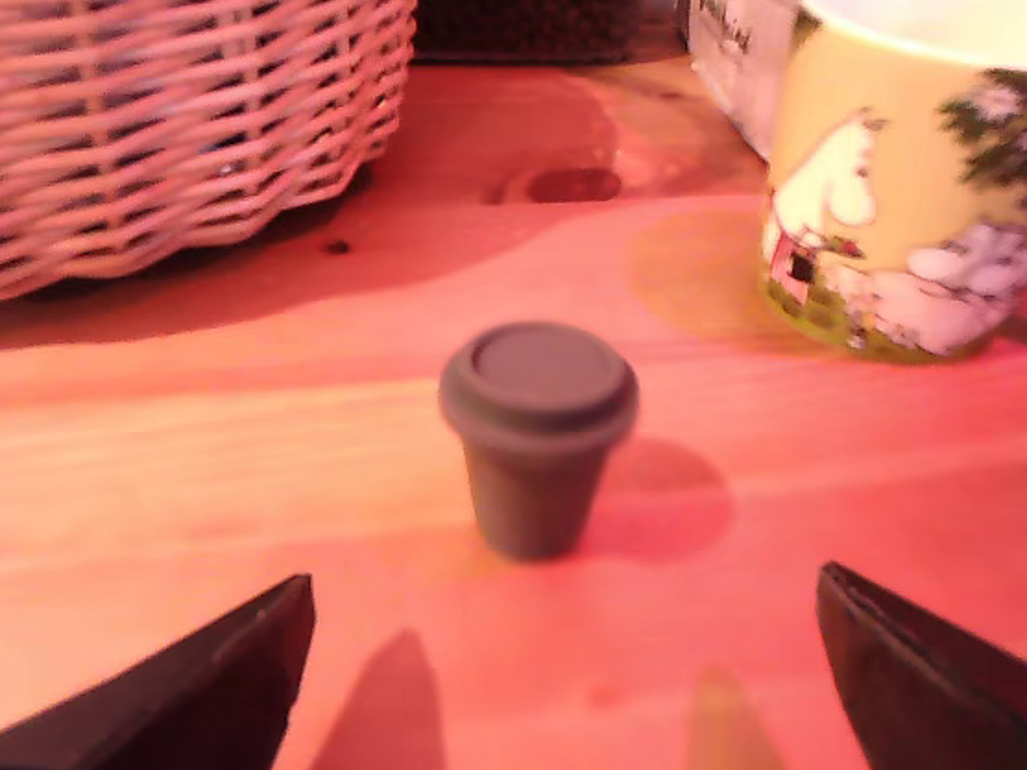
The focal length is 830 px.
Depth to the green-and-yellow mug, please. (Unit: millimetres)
186
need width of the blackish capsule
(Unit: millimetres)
32
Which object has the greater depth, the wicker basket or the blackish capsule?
wicker basket
